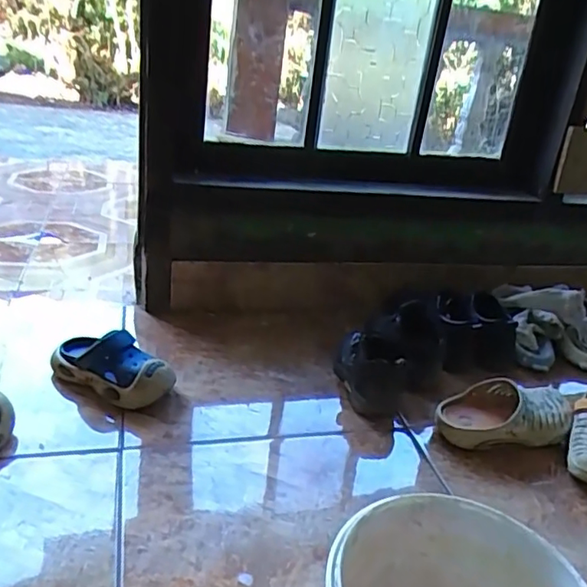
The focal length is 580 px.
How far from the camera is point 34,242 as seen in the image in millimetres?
1434

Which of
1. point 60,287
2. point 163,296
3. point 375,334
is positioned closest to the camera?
point 375,334

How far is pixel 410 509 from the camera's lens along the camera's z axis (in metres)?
0.47

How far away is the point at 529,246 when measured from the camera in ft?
4.01

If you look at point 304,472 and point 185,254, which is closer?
point 304,472

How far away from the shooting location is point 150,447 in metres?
0.76

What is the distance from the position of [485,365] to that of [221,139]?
2.146 ft

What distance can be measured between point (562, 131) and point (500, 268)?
29.7cm

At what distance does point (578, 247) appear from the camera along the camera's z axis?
1.24 meters

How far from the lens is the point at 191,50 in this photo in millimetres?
941

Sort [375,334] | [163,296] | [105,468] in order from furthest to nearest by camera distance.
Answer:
[163,296]
[375,334]
[105,468]

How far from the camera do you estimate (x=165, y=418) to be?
0.83 metres

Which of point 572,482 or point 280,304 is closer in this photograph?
point 572,482

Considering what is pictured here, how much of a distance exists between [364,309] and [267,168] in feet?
1.12

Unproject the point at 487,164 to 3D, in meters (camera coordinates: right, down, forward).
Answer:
(0.412, -0.274, 1.231)

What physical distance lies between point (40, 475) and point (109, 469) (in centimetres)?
7.9

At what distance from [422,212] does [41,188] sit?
129.4 centimetres

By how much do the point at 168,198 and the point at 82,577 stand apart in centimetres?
67.7

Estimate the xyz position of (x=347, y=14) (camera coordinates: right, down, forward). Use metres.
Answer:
(0.103, -0.533, 1.112)

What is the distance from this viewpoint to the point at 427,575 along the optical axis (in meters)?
0.50

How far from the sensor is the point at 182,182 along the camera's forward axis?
1.05 m

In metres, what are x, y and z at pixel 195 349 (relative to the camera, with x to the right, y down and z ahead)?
(-0.168, 0.096, 0.999)

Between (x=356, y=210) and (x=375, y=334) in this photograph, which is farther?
(x=356, y=210)
